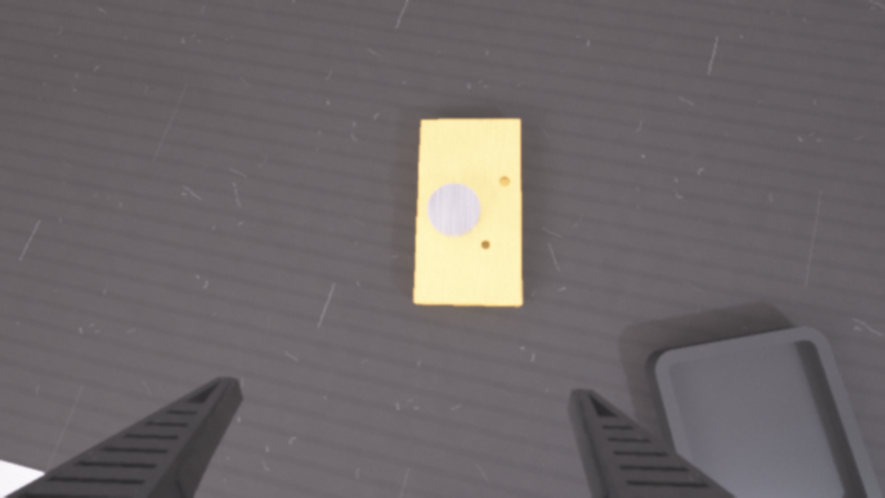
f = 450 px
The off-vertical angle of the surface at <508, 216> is 90 deg.
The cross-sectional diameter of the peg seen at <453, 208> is 3.0 cm.
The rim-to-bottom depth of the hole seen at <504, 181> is 0.5 cm.
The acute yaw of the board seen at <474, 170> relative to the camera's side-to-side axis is 88 deg.
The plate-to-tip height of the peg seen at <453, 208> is 0.9 cm.
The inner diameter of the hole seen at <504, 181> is 0.7 cm.
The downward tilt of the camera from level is 78 deg.
